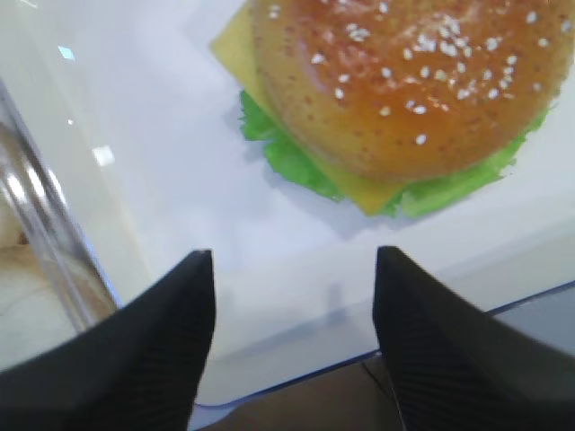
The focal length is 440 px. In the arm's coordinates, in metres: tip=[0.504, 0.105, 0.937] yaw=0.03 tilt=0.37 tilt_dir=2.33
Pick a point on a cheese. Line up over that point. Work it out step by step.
Cheese: pixel (232, 48)
Spot straight below the gripper: (335, 235)
Offset right in the image: about -0.028 m
Offset up in the image: about 0.075 m
Image right, in the arm's axes = (cos(yaw), sin(yaw)) = (cos(0.03), sin(0.03)) = (1.000, 0.030)
Image up, in the arm's axes = (-sin(yaw), cos(yaw)) = (-0.030, 1.000)
Move = offset right * image right + offset up * image up = -0.028 * (1.000, 0.030) + 0.075 * (-0.030, 1.000) = (-0.030, 0.074) m
Goal = tip + move = (0.504, 0.105) + (-0.030, 0.074) = (0.474, 0.179) m
Distance to move = sqrt((-0.030)^2 + 0.074^2) = 0.080 m
Already lined up (within 0.02 m)? 0.080 >= 0.02, so no
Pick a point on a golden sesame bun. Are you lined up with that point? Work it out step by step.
Golden sesame bun: pixel (406, 90)
Spot straight below the gripper: (335, 235)
Offset right in the image: about 0.030 m
Offset up in the image: about 0.055 m
Image right, in the arm's axes = (cos(yaw), sin(yaw)) = (cos(0.03), sin(0.03)) = (1.000, 0.030)
Image up, in the arm's axes = (-sin(yaw), cos(yaw)) = (-0.030, 1.000)
Move = offset right * image right + offset up * image up = 0.030 * (1.000, 0.030) + 0.055 * (-0.030, 1.000) = (0.028, 0.056) m
Goal = tip + move = (0.504, 0.105) + (0.028, 0.056) = (0.532, 0.161) m
Distance to move = sqrt(0.028^2 + 0.056^2) = 0.063 m
Lined up (within 0.02 m)? 0.063 >= 0.02, so no
